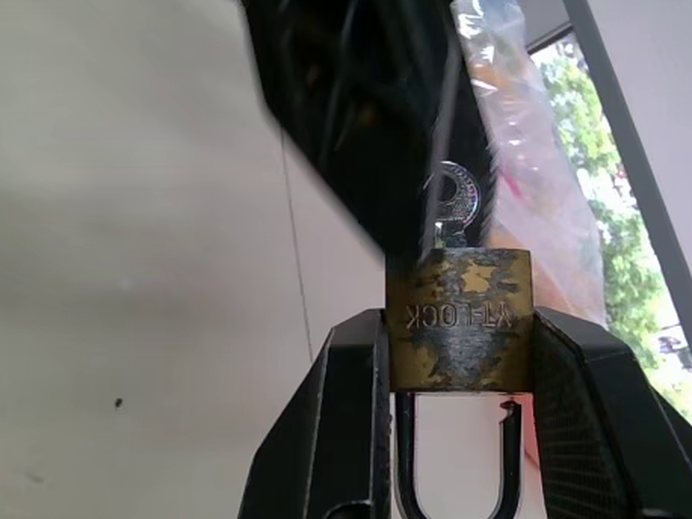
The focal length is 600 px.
[request] Locate the padlock with one point. If something is missing from the image, reply can't see it.
[reply] 461,325
[request] From where this photo was taken, how far away is the point at 658,465?
[reply] around 59 mm
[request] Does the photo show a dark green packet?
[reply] no
[request] the depth at the point at 422,213?
[reply] around 100 mm
